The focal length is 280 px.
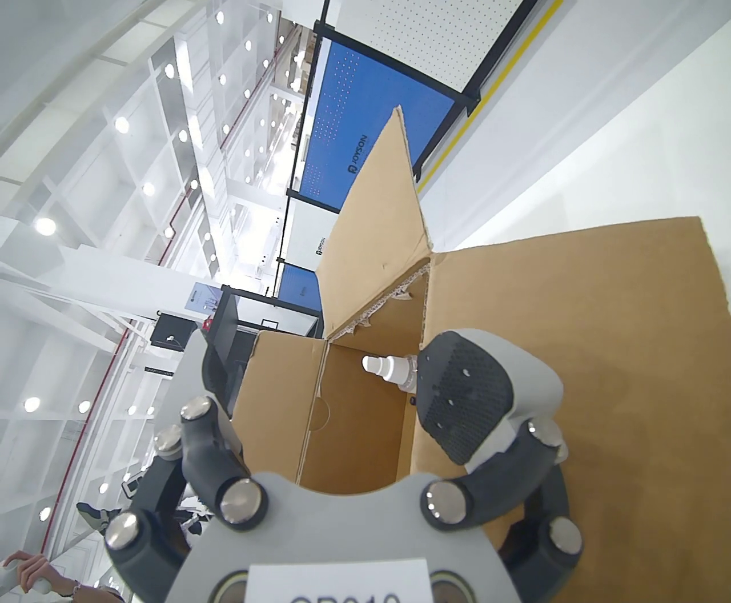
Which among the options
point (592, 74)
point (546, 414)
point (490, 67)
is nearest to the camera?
point (546, 414)

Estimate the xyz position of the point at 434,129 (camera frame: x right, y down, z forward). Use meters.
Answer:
(0.621, -1.432, 2.207)

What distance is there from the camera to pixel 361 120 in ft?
7.117

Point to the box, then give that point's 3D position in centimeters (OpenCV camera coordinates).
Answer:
[571,344], at (8.8, 1.7, 11.1)

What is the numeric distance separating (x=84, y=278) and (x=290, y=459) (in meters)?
4.240

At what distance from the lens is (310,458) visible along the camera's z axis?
1.261 feet

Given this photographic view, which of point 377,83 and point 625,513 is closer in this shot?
point 625,513

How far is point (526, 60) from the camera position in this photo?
4.817ft

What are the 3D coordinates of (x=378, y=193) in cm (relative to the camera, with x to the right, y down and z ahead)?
(1.6, -9.2, 23.0)

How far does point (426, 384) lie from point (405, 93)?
2.472 metres

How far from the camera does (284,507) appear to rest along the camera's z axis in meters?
0.057

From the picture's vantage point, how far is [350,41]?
1684mm

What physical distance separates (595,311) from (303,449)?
1.279 ft

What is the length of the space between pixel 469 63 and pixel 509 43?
0.847 ft

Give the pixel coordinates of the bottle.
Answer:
(388,369)

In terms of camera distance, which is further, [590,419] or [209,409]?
[590,419]

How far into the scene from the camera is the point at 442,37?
161.5 cm

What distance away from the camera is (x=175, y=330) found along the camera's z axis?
3424 millimetres

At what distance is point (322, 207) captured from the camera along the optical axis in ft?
9.821
